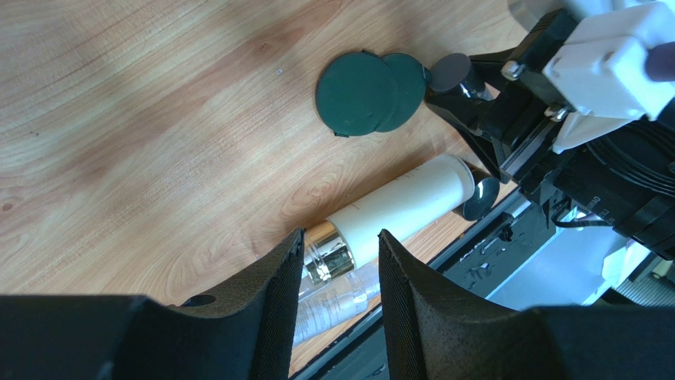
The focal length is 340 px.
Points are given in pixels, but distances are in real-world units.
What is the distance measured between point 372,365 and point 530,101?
1.187 feet

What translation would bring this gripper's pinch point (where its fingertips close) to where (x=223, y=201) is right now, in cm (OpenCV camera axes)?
(-7.2, -1.4, 6.0)

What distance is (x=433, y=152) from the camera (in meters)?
0.285

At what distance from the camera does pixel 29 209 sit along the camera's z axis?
6.30 inches

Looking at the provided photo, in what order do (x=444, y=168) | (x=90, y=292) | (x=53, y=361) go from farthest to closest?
(x=444, y=168), (x=90, y=292), (x=53, y=361)

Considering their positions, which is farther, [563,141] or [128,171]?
[128,171]

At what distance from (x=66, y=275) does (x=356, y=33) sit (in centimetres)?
21.1

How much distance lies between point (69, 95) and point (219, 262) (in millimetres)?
126

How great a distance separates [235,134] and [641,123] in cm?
18.8

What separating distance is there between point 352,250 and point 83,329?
0.663 feet

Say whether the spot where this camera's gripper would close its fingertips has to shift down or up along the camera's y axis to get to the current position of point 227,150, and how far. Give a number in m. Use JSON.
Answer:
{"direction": "up", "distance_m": 0.044}

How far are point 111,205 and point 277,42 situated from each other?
0.122 m

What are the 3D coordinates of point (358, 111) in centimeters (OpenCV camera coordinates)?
(1.0, -5.2, 21.6)

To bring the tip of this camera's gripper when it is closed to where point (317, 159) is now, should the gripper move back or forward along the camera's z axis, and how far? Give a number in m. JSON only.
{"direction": "forward", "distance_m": 0.081}

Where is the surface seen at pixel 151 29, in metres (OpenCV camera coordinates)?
(-0.086, -0.073, 0.152)

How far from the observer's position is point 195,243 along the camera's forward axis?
0.698ft

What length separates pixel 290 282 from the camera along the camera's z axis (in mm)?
108

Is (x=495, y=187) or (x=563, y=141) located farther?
(x=495, y=187)

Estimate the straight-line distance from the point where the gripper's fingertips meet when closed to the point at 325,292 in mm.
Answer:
118

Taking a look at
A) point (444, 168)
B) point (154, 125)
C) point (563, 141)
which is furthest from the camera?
point (444, 168)

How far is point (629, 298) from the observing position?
2.571 feet

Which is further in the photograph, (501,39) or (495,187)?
(495,187)

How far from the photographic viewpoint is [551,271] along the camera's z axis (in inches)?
22.02

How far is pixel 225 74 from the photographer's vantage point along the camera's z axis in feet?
0.578

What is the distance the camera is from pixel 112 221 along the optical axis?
182 millimetres

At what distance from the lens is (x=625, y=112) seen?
95 mm

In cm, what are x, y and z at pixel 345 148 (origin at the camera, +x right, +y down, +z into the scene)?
(0.2, -3.1, 23.7)
